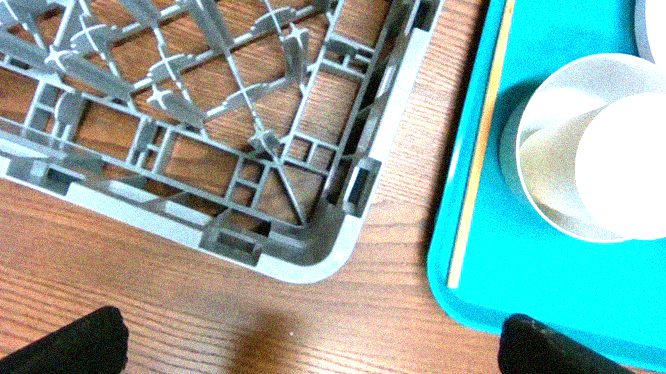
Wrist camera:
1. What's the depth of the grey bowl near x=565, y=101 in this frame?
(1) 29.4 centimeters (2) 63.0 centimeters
1
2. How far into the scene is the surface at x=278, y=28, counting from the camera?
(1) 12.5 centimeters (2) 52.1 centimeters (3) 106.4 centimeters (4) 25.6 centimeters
4
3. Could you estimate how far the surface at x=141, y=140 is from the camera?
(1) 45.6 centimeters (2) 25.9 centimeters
2
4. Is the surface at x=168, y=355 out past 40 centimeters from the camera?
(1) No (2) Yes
1
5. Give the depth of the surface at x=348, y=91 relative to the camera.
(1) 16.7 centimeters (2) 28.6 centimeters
2
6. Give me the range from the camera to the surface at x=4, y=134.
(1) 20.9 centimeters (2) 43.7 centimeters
1
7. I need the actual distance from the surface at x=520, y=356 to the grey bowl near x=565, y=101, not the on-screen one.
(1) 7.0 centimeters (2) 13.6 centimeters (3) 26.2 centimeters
3
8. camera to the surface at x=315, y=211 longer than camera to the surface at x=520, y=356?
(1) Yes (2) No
1
